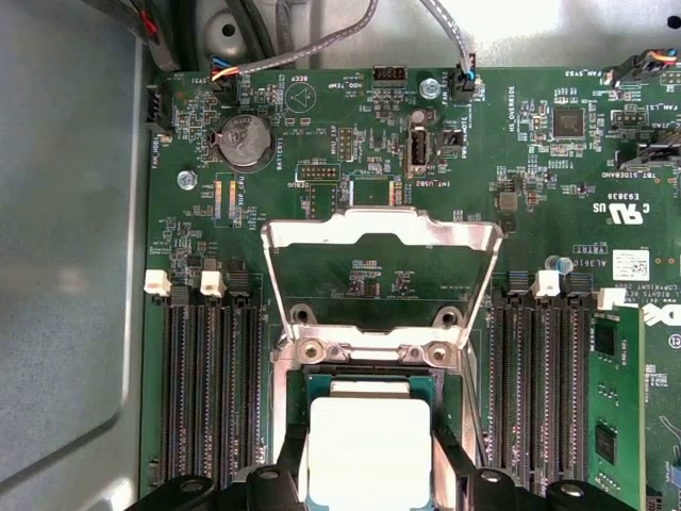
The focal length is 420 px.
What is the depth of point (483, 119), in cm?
16.0
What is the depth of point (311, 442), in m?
0.14
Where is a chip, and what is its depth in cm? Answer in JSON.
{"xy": [568, 119], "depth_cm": 15.7}
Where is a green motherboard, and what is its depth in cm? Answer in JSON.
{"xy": [526, 157], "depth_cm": 15.8}
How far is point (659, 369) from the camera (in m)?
0.15
